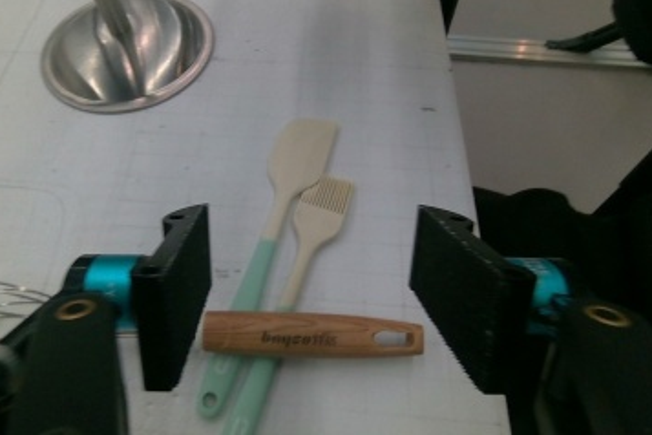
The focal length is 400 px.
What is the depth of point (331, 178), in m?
0.27
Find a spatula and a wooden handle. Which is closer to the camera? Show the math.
Spatula: pixel (298, 156), depth ≈ 28.5 cm
Wooden handle: pixel (256, 333), depth ≈ 20.8 cm
Depths: 20.8 < 28.5
Closer: wooden handle
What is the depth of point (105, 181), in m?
0.28
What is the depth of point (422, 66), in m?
0.32
